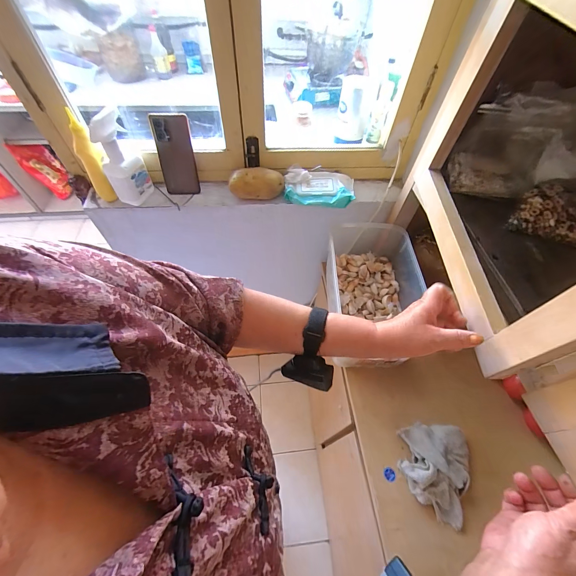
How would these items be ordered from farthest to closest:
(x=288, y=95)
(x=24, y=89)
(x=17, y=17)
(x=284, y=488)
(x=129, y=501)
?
(x=288, y=95) → (x=284, y=488) → (x=24, y=89) → (x=17, y=17) → (x=129, y=501)

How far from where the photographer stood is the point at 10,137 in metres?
1.623

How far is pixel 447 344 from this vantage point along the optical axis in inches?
12.98

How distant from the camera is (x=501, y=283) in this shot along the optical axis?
44.0cm

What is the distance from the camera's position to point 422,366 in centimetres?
66.7

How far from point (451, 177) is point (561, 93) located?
0.227 m

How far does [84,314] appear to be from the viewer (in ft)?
0.611

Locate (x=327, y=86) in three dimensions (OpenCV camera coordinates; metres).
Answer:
(0.179, -0.917, 1.258)

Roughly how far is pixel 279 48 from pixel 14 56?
180.8 cm

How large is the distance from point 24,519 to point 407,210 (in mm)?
733

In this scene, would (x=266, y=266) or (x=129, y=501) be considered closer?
(x=129, y=501)

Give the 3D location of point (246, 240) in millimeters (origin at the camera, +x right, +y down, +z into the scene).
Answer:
(-111, -128, 746)

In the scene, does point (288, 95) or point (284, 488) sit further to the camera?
point (288, 95)

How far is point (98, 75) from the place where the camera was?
149.5cm

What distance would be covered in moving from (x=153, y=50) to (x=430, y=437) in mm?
2077

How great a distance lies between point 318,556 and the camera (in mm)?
1006

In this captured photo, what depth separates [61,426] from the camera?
13.6 cm

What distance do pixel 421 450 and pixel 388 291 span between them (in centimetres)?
34.8

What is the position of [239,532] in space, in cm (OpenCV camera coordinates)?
(-3.6, 18.0, 20.4)

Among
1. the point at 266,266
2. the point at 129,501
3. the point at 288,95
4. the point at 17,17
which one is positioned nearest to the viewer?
the point at 129,501

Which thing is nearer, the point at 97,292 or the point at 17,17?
the point at 97,292

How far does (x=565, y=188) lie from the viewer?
0.486 meters

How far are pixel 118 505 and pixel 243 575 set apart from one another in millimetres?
102
